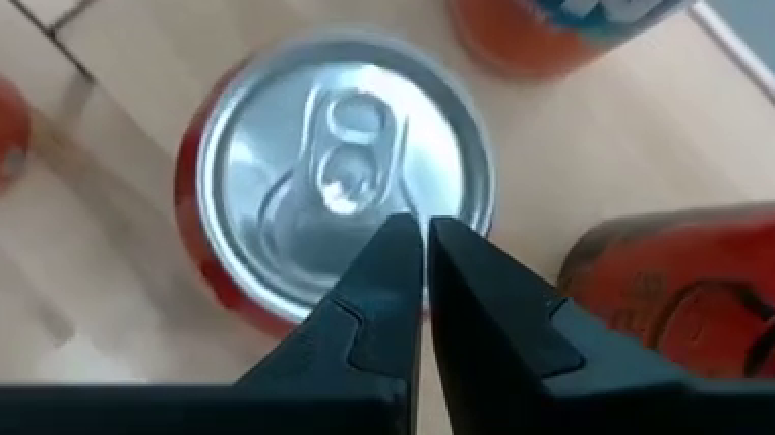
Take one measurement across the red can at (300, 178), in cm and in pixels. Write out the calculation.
Physical span ≈ 5.7 cm
Endpoints: (184, 236), (464, 97)
Span in pixels = √((464 − 184)² + (236 − 97)²) = 313 px
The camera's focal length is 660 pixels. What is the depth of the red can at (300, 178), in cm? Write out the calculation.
Distance from the camera = focal length × physical span ÷ span in pixels = 660 × 5.7 ÷ 313 = 12.0 cm
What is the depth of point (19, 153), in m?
0.258
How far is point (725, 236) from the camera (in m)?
0.166
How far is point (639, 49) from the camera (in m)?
0.272
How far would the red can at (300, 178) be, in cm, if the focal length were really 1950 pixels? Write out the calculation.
Distance from the camera = focal length × physical span ÷ span in pixels = 1950 × 5.7 ÷ 313 = 35.5 cm
